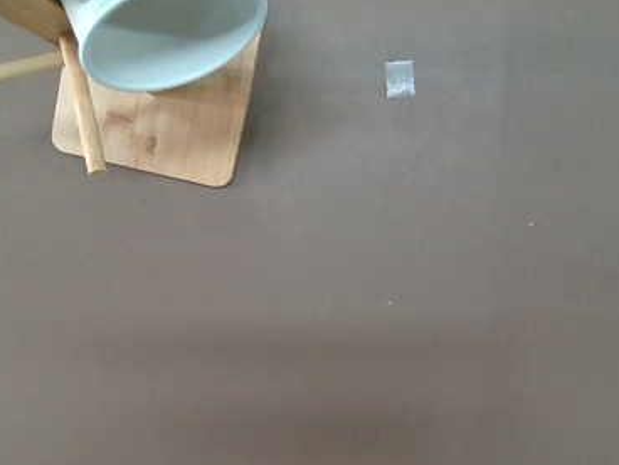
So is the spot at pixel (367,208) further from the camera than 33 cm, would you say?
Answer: Yes.
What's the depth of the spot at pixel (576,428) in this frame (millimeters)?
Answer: Around 593 mm.
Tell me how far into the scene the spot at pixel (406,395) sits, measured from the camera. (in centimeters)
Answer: Around 59.8 cm.
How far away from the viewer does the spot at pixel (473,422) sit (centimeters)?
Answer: Around 59.7 cm.
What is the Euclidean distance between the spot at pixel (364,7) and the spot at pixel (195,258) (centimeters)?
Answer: Around 26.4 cm.
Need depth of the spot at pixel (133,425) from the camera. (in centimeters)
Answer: Around 61.0 cm.
